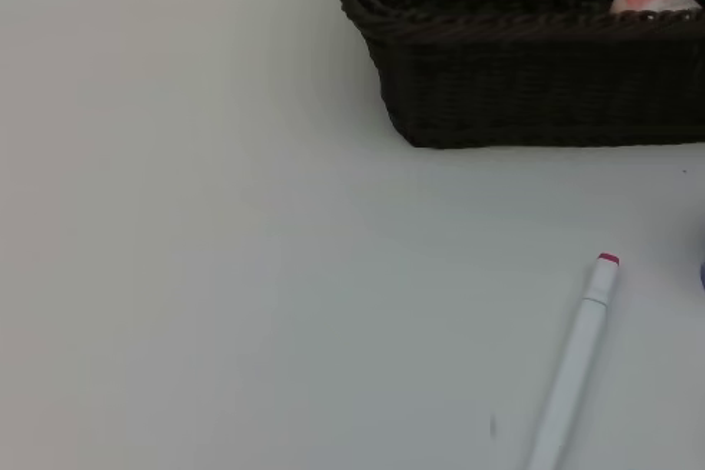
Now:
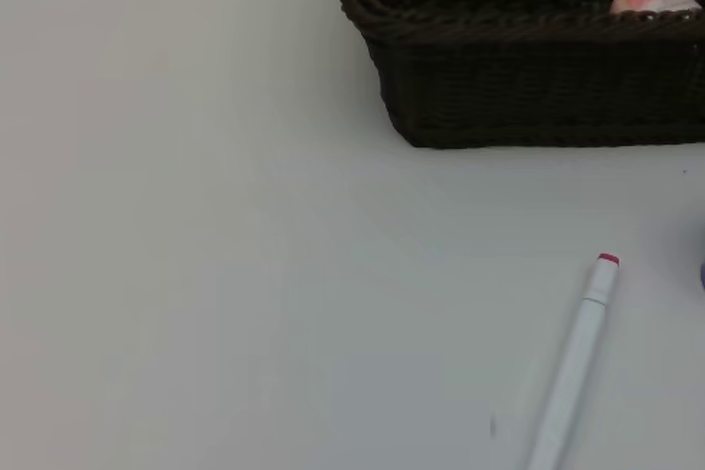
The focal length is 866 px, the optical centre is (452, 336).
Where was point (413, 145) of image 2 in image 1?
[412, 145]
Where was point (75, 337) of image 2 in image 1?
[74, 337]
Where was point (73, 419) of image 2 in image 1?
[72, 418]
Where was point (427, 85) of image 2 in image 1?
[427, 84]
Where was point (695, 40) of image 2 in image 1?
[695, 40]
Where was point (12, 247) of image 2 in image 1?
[11, 246]
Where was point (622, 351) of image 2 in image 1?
[622, 351]
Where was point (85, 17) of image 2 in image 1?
[84, 17]
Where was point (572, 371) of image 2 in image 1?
[572, 371]
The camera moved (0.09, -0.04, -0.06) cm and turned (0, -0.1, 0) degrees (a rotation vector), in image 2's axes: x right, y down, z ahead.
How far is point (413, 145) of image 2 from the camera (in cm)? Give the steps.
Match in image 1: (412, 145)
Lens distortion: small
Without the rotation = (412, 145) rotated by (0, 0.1, 0) degrees = (414, 145)
Parallax in x = 414 - 413 = 1 px, too small to triangulate
Depth ≈ 68.6 cm
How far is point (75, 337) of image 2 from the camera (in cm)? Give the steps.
Match in image 1: (74, 337)
Lens distortion: small
Without the rotation = (74, 337) rotated by (0, 0.1, 0) degrees = (76, 337)
Parallax in x = 76 - 75 = 1 px, too small to triangulate
Depth ≈ 56.4 cm
